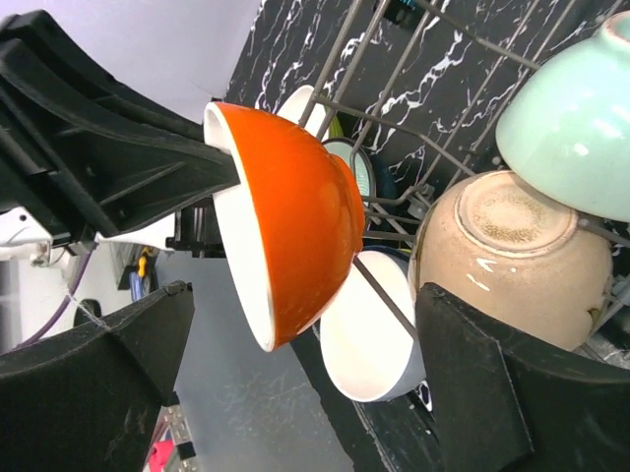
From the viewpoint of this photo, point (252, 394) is 63.8 centimeters away.
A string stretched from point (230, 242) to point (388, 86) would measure 28.0 centimeters.
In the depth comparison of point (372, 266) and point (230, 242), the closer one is point (230, 242).
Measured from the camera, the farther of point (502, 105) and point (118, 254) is point (118, 254).
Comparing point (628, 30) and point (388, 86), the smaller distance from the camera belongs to point (628, 30).
